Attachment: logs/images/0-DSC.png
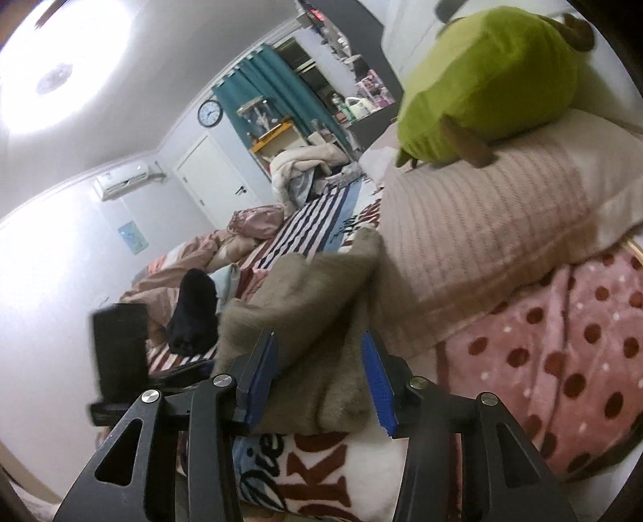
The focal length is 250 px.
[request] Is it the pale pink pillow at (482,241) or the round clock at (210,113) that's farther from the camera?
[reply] The round clock is farther.
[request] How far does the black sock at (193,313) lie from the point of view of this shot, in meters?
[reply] 0.58 m, roughly.
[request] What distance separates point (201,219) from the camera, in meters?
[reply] 3.58 m.
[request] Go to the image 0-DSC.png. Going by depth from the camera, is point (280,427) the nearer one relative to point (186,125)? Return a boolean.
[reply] True
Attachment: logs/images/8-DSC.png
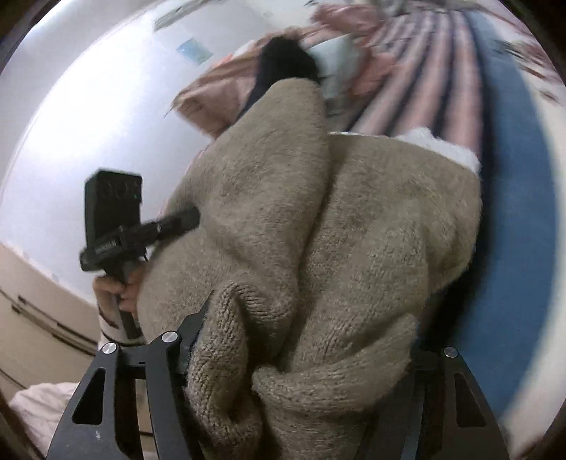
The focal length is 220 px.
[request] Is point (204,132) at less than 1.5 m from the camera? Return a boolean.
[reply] True
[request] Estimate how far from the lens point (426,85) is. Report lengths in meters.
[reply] Roughly 0.20 m.
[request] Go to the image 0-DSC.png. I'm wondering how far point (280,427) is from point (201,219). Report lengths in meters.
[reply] ~3.95 m
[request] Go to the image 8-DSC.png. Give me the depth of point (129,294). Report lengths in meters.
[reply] Depth: 0.18 m.
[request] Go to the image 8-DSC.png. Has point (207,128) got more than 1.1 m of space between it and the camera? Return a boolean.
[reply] False
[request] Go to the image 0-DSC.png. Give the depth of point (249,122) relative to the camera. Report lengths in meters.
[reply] Looks like 2.64 m.
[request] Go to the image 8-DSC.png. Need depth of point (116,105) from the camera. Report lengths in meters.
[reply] Depth: 1.46 m.
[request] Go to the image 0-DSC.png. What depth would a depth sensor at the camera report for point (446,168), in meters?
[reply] 0.28 m.
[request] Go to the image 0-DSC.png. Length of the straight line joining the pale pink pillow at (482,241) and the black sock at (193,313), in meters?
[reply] Straight line: 0.63 m.
